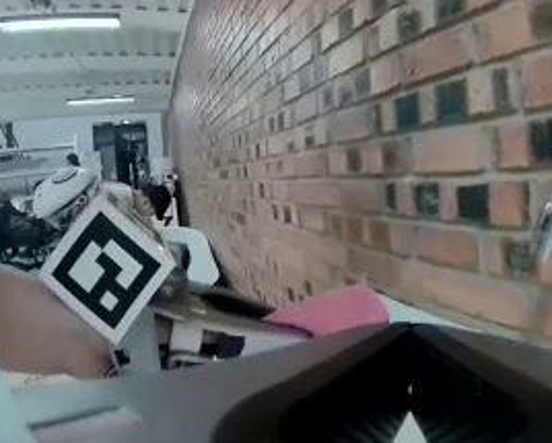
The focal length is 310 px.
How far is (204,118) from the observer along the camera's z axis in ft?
6.374

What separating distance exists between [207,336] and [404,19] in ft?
1.387

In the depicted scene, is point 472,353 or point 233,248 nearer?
point 472,353

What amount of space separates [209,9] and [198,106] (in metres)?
0.644

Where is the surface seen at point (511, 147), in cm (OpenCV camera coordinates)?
(22.7, -7.1, 23.8)

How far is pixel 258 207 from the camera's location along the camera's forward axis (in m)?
1.092

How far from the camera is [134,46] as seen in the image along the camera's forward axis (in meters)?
4.089

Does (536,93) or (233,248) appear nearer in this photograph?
(536,93)

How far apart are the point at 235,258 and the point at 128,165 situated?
3.485 meters

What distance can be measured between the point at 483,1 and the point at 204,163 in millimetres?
1991

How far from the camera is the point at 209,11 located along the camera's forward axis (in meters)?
1.689

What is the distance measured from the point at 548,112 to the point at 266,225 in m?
0.896

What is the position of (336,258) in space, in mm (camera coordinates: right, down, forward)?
(120, 78, 640)

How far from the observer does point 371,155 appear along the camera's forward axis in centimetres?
46.5

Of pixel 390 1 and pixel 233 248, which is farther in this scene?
pixel 233 248

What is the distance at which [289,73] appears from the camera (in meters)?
0.709

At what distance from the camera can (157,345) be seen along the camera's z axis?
209 millimetres

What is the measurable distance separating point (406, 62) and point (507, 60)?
15.4cm

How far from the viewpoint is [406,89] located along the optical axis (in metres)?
0.364

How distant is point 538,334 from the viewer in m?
0.246

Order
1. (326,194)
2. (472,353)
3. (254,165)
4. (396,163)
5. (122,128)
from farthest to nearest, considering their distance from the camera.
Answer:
(122,128), (254,165), (326,194), (396,163), (472,353)

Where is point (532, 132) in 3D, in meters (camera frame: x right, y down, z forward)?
(0.233, -0.081, 0.213)

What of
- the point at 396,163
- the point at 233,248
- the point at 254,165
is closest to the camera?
the point at 396,163
